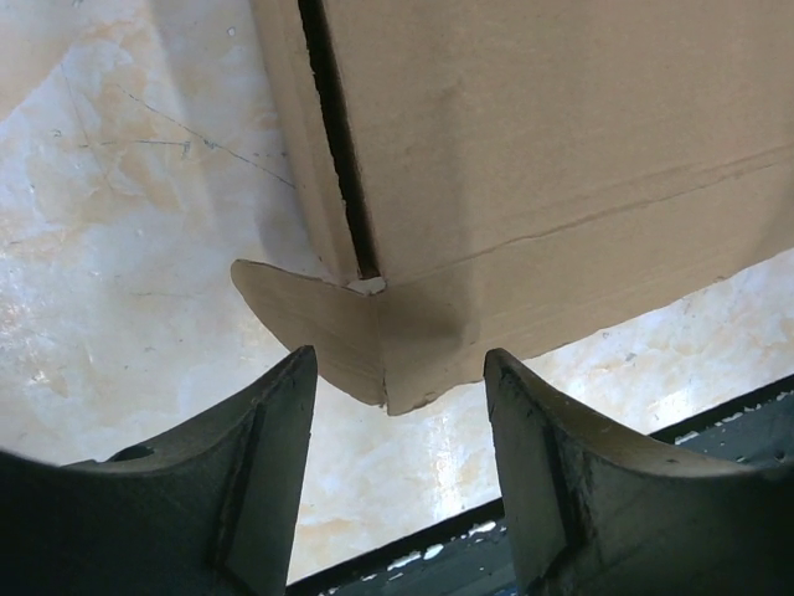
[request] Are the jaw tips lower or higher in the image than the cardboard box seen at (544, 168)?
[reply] Lower.
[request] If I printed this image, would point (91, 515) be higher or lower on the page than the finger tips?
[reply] Lower.
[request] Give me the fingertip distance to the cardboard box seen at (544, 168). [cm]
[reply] Roughly 7.0 cm.
